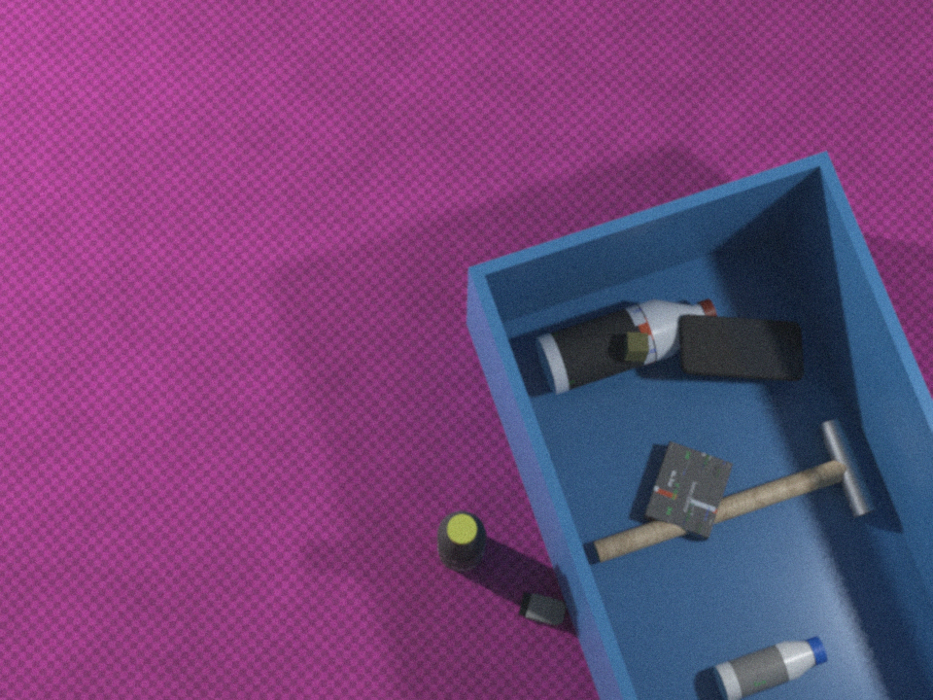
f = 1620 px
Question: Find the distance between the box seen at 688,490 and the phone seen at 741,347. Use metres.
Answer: Approximately 0.17 m.

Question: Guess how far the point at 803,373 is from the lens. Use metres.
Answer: The point at 803,373 sits about 1.83 m away.

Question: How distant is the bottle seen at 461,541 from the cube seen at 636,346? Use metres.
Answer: Close to 0.30 m.

